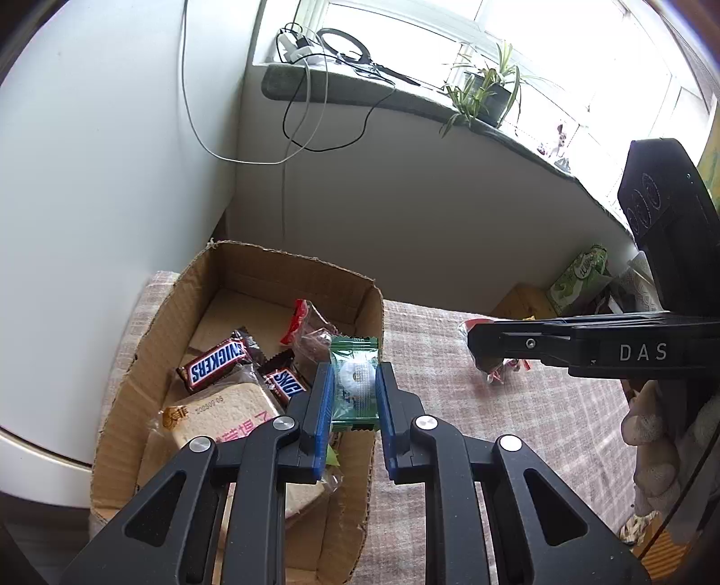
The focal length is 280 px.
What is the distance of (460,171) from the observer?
0.57 m

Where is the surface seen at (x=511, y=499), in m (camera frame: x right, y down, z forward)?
(0.038, 0.049, 0.046)

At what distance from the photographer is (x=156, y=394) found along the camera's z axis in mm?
171

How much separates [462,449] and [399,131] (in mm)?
587

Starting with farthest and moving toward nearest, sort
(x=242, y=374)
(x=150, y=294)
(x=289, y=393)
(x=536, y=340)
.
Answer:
(x=150, y=294) → (x=289, y=393) → (x=242, y=374) → (x=536, y=340)

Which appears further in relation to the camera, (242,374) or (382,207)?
(382,207)

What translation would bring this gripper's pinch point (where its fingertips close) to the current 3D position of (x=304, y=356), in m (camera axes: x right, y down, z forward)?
(-0.041, 0.012, 0.088)

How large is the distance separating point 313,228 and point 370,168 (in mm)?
212

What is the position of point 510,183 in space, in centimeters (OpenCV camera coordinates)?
(39.9, -29.5, 58.6)

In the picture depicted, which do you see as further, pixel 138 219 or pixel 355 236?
pixel 355 236

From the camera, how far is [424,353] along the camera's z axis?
29.3 centimetres

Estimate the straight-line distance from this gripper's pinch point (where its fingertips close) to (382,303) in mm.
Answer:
108

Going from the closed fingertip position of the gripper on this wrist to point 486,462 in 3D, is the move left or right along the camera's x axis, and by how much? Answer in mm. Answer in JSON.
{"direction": "right", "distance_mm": 38}

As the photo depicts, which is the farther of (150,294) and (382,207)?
(382,207)

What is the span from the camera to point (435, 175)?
0.58m

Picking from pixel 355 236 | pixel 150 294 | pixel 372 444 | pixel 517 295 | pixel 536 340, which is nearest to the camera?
pixel 536 340

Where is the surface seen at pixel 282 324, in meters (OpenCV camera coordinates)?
(-0.071, 0.025, 0.263)

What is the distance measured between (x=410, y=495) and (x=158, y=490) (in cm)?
21.4

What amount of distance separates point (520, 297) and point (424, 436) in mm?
1010

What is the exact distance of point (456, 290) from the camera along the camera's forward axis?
89.5 cm

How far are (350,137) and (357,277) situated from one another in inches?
16.07

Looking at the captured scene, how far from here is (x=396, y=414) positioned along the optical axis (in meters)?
0.08

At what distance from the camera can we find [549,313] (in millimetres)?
846

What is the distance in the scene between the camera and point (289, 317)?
0.27 meters

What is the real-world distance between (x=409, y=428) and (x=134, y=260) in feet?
1.01

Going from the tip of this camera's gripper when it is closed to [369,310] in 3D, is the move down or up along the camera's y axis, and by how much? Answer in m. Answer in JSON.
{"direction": "up", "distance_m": 0.024}

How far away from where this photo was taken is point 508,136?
0.50 m
